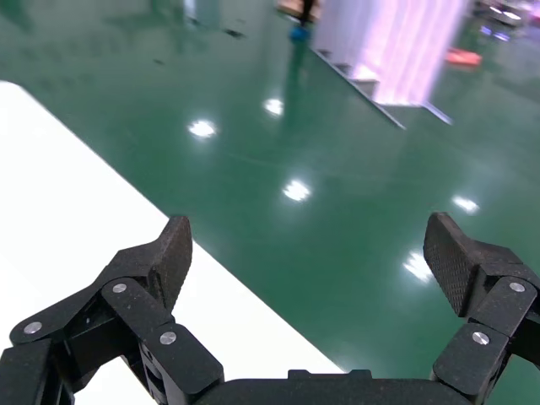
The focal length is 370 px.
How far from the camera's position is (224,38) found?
1.244 meters

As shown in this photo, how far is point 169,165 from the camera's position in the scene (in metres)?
0.739

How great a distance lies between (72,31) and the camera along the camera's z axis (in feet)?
3.790

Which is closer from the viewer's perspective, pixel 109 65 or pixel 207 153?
pixel 207 153

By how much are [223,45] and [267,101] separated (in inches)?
14.58

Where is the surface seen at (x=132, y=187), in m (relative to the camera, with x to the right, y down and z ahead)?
(-0.249, -0.027, 0.682)

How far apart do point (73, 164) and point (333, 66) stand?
839 millimetres

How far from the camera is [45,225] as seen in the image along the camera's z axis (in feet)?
1.984

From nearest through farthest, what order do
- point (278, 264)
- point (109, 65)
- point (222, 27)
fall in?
point (278, 264)
point (109, 65)
point (222, 27)

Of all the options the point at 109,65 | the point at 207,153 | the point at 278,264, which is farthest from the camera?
the point at 109,65

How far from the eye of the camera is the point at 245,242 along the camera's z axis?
2.017 feet

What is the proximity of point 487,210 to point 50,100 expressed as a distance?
999mm

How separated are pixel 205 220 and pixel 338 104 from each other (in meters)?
0.554

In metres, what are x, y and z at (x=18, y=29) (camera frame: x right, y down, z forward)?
(-0.744, -0.513, 1.125)

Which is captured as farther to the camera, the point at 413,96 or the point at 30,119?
the point at 413,96

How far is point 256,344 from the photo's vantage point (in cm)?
48.7

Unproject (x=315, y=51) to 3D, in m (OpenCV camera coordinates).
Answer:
(0.154, -0.511, 1.245)

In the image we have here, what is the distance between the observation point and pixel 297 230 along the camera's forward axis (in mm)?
643

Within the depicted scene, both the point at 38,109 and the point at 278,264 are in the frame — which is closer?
the point at 278,264

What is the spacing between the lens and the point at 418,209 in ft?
2.343

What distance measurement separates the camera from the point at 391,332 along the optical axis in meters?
0.516

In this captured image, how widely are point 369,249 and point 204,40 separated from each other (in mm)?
922

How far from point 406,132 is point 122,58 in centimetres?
80.9
